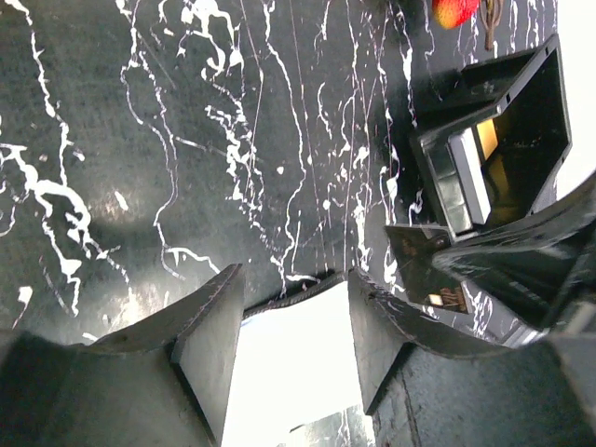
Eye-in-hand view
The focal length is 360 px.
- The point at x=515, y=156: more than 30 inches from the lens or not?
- Nope
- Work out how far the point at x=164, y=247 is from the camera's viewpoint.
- 7.9 inches
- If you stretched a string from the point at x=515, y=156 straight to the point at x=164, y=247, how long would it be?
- 15.1 inches
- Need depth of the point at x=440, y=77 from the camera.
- 14.0 inches
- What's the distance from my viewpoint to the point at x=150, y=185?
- 7.6 inches
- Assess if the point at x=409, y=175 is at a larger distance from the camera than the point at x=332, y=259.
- Yep
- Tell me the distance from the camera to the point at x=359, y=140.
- 11.4 inches
